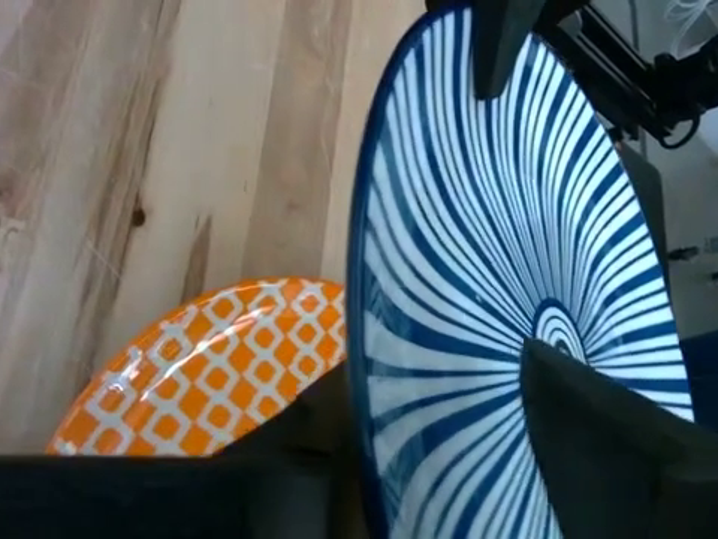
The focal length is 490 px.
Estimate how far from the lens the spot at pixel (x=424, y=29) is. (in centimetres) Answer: 10.7
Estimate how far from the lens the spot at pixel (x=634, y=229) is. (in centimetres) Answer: 18.5
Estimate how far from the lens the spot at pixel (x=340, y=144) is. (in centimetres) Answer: 29.9
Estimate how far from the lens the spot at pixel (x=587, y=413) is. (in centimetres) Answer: 6.7
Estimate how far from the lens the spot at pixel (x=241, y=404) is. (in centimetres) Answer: 22.9
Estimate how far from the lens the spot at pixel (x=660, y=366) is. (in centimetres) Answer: 17.6
